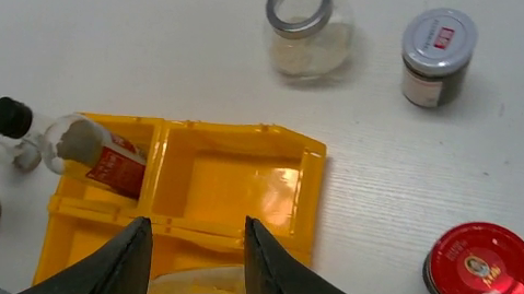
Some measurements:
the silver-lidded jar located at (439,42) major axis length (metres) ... 0.103
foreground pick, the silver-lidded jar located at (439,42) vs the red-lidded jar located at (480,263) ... red-lidded jar
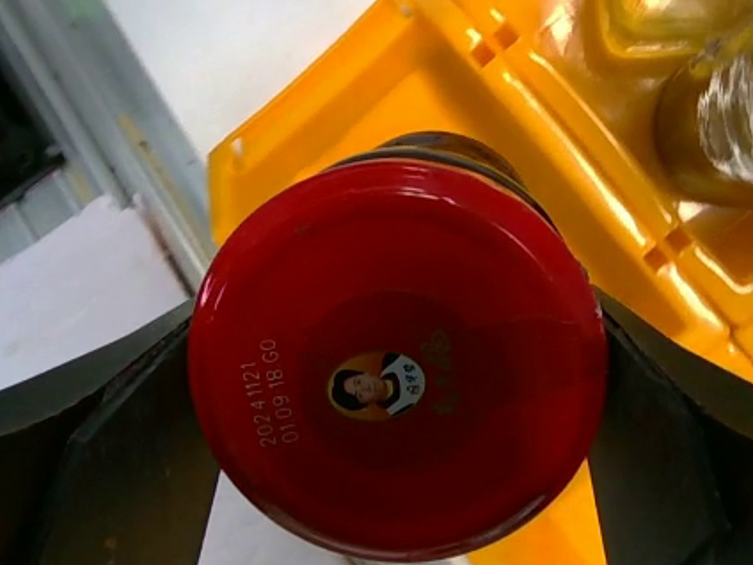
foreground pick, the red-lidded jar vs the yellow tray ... red-lidded jar
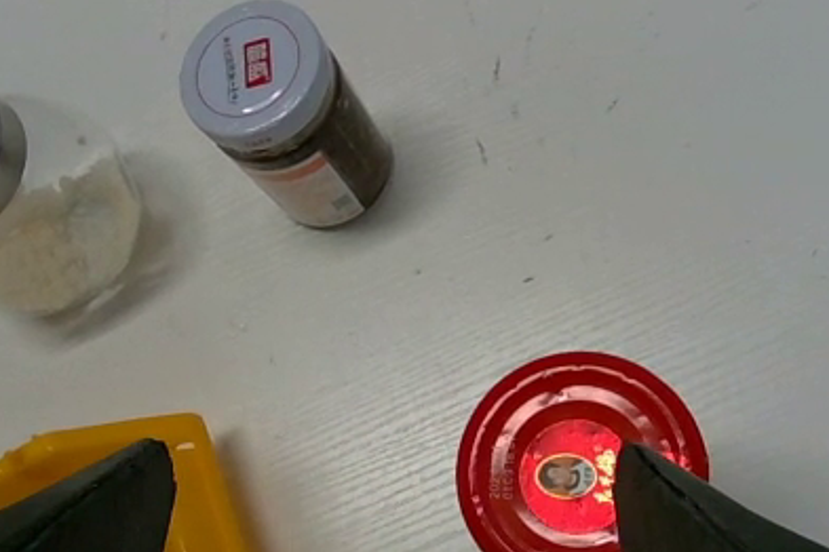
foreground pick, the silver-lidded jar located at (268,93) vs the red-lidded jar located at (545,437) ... red-lidded jar
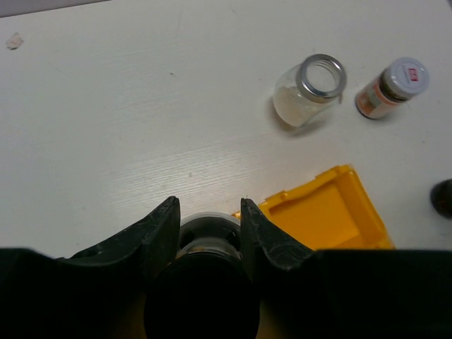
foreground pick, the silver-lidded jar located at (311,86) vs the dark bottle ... silver-lidded jar
